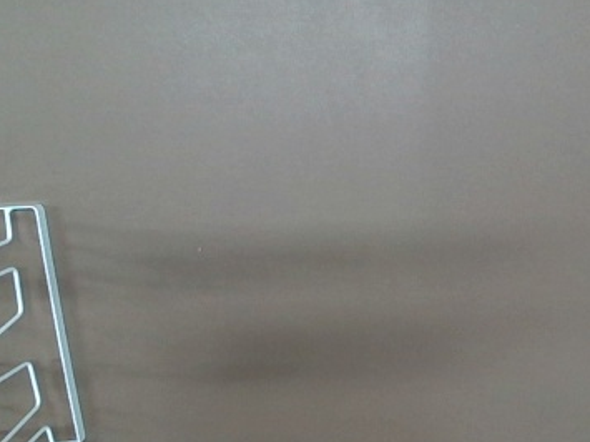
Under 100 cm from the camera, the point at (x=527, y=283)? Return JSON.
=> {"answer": true}
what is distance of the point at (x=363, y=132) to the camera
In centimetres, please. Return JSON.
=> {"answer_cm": 55.4}
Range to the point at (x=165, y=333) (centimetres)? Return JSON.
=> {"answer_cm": 59.4}
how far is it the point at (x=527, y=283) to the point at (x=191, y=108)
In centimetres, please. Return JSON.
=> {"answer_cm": 33.4}
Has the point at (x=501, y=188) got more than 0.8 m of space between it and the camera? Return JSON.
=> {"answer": false}
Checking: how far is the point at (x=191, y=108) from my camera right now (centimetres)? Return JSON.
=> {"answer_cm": 55.9}
